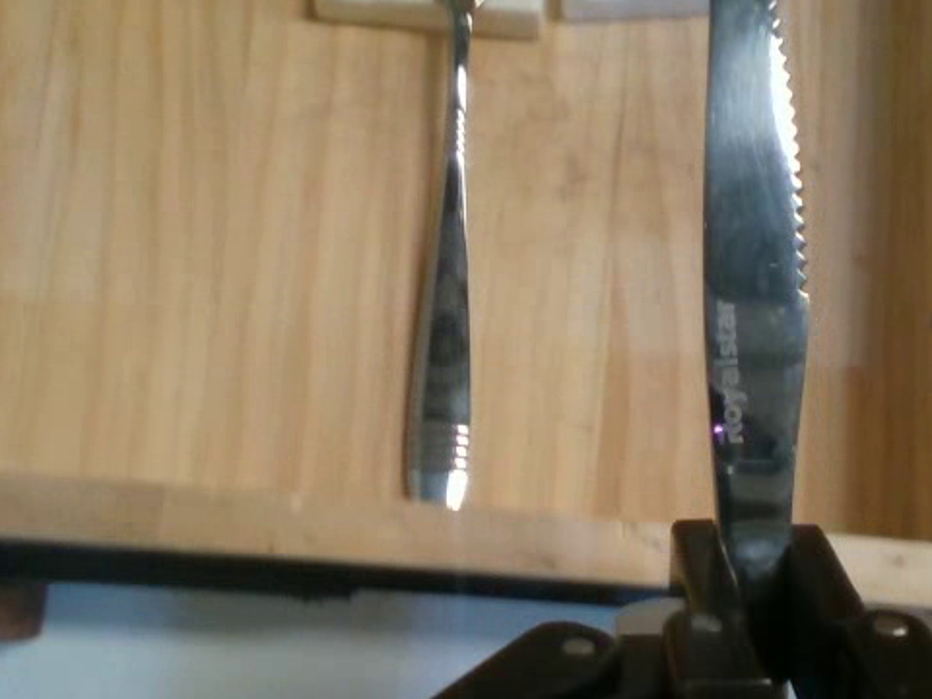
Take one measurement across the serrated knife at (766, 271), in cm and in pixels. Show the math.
Physical span ≈ 1.4 cm
Opposite edges: (706, 273), (803, 271)
Span in the image = sqrt((803 - 706)^2 + (273 - 271)^2) = 97 px
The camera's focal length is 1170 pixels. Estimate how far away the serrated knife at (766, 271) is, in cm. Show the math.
Distance from the camera = focal length * physical span / span in the image = 1170 * 1.4 / 97 = 16.9 cm
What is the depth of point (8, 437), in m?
0.363
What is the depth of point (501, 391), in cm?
37.6
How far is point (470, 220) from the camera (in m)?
0.382
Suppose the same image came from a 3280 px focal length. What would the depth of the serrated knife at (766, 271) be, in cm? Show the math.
Distance from the camera = focal length * physical span / span in the image = 3280 * 1.4 / 97 = 47.3 cm
